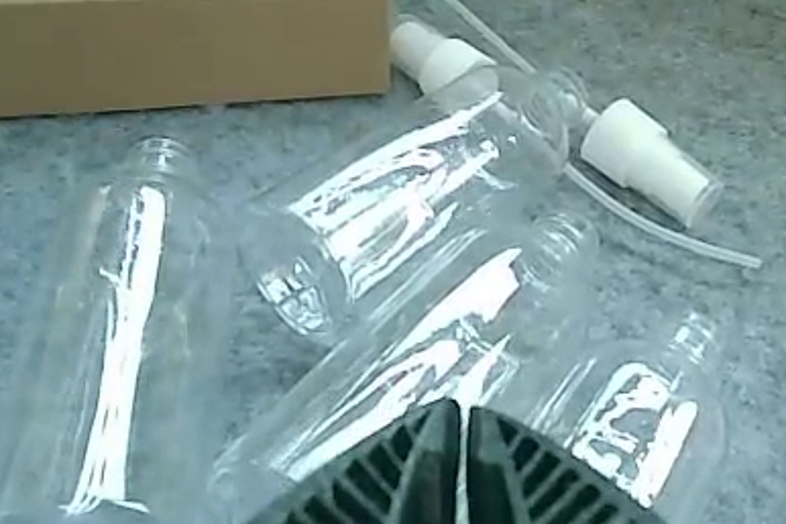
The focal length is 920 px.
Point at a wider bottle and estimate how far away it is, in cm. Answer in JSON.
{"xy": [88, 520], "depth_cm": 19.2}
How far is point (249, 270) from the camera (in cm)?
24.0
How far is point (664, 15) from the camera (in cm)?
36.0
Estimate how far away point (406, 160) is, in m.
0.24
